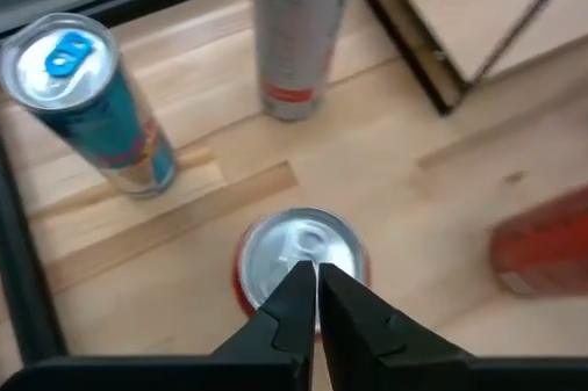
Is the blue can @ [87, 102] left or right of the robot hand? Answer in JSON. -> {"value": "left"}
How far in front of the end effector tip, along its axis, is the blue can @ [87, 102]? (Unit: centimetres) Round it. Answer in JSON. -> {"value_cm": 8}
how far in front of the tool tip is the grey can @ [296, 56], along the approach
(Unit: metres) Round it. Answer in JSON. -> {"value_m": 0.16}
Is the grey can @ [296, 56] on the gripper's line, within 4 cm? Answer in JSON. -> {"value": false}
